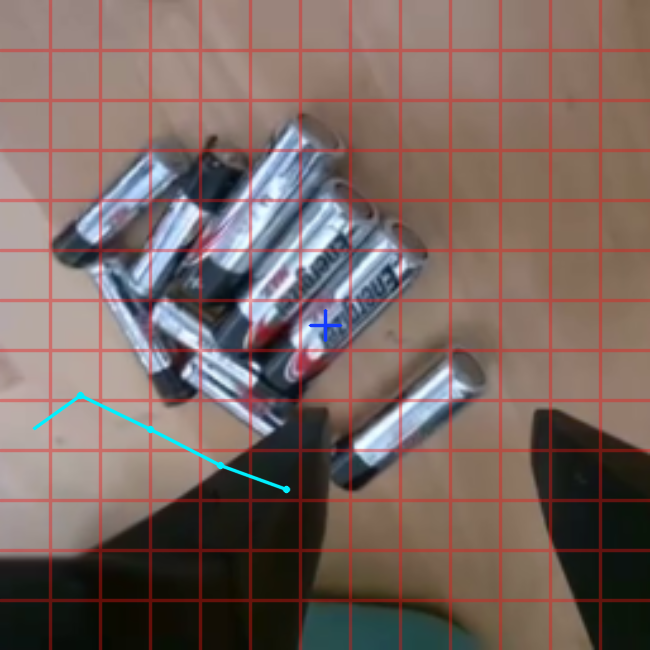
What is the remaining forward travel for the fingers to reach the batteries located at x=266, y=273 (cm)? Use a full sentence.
The batteries located at x=266, y=273 lie ahead of the gripper tips, along the gripper axis, by 2.9cm.

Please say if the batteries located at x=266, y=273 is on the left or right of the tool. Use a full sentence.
The lateral correction needed for the batteries located at x=266, y=273 is to the left.

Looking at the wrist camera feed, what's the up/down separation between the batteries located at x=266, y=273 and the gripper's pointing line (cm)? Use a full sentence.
The up/down offset of the batteries located at x=266, y=273 from the tool axis, in the gripper's frame, is 2.3cm up.

